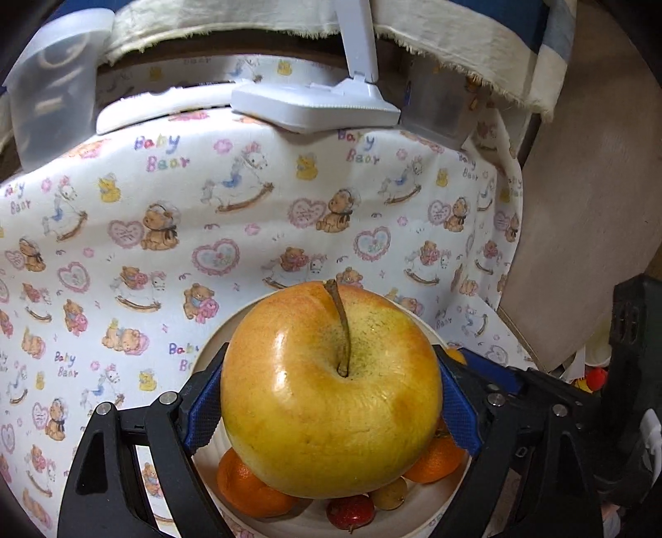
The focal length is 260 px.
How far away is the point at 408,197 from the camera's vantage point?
21.0cm

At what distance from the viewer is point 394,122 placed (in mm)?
187

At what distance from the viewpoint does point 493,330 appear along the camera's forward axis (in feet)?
0.86

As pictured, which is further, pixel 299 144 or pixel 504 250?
pixel 504 250

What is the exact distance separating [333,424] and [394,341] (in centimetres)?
3.5

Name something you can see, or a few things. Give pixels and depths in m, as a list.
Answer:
- apple (331,392): 0.068 m

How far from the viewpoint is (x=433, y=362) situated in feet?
0.28

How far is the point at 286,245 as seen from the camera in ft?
0.63

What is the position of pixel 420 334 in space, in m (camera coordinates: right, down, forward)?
(0.035, 0.022, 0.091)

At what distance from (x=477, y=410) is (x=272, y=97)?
0.18 meters

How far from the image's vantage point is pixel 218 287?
0.19 meters

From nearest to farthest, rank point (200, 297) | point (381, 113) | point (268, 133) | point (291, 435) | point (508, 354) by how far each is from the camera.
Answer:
point (291, 435) < point (268, 133) < point (381, 113) < point (200, 297) < point (508, 354)

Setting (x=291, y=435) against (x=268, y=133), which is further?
(x=268, y=133)

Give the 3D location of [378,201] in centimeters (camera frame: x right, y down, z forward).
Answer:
(4.0, -6.1, 19.9)

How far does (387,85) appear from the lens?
0.649 ft

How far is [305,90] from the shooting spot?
14.1 cm

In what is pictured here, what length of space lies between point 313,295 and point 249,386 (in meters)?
0.04

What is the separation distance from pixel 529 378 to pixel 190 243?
0.844ft
